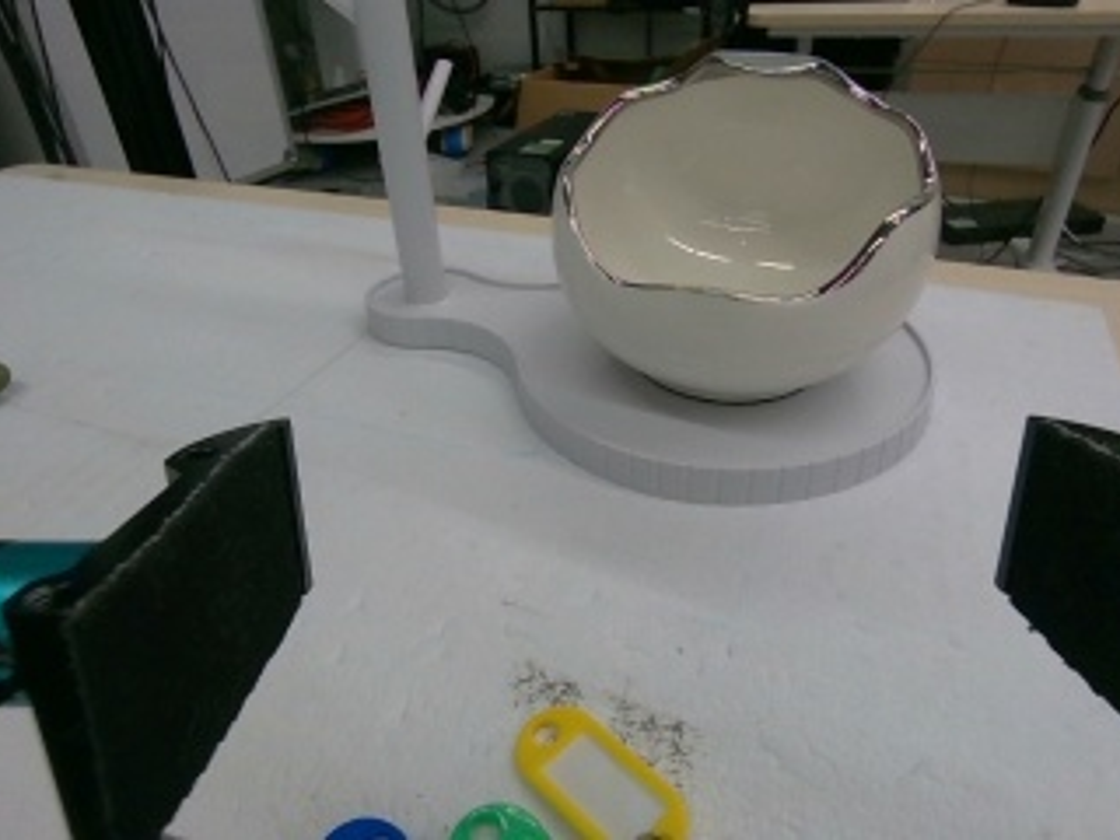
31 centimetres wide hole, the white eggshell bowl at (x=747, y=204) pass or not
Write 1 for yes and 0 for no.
1
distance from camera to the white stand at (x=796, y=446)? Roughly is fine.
26 centimetres
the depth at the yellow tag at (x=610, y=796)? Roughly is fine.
17 centimetres
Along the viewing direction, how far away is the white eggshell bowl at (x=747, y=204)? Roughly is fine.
32 centimetres
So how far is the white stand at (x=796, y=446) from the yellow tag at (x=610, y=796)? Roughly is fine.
13 centimetres
